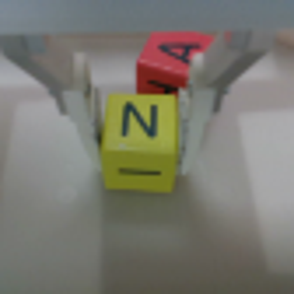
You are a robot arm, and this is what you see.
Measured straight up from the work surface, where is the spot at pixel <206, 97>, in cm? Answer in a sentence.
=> It's 4.1 centimetres up.
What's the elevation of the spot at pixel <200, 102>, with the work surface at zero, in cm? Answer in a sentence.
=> It's 3.7 centimetres up.
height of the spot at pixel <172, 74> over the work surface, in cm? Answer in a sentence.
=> It's 3.3 centimetres up.
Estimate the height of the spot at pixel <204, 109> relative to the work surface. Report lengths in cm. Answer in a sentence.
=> It's 3.3 centimetres up.
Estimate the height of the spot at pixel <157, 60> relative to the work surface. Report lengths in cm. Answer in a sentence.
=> Its height is 3.4 centimetres.
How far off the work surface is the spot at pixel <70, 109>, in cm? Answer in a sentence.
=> Its height is 3.3 centimetres.
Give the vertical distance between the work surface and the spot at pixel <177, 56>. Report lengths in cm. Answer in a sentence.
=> Its height is 3.4 centimetres.
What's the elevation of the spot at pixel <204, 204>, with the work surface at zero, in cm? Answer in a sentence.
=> It's 0.0 centimetres up.
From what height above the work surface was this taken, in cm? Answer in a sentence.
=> It's 16.6 centimetres up.
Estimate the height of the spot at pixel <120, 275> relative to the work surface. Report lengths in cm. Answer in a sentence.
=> It's 0.0 centimetres up.
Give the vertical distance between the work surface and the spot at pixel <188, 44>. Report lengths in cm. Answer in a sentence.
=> It's 3.5 centimetres up.
